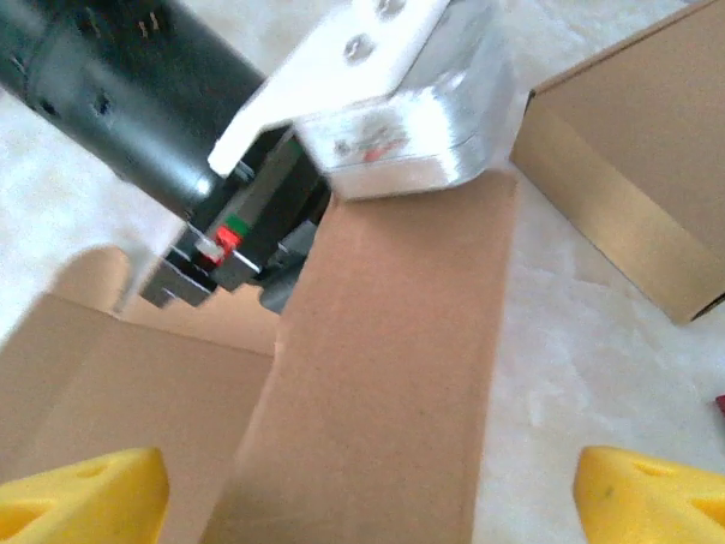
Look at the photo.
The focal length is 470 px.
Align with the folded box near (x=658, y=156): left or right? Right
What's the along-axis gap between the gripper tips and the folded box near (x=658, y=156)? 18.5 centimeters
